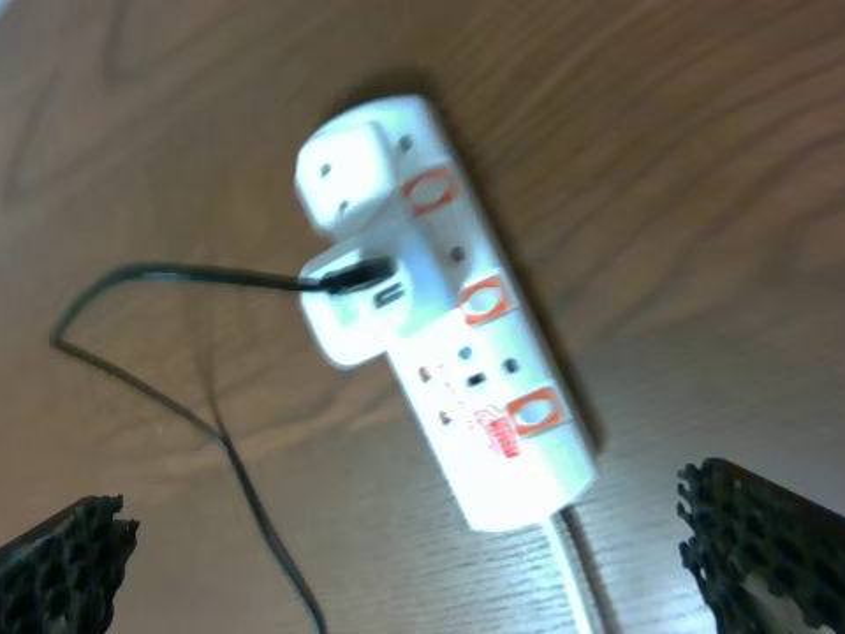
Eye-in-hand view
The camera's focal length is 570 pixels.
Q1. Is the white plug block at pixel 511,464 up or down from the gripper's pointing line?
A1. Down.

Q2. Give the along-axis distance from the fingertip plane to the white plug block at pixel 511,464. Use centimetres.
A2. Around 13.7 cm.

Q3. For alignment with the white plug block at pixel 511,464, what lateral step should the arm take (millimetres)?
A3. Right 58 mm.

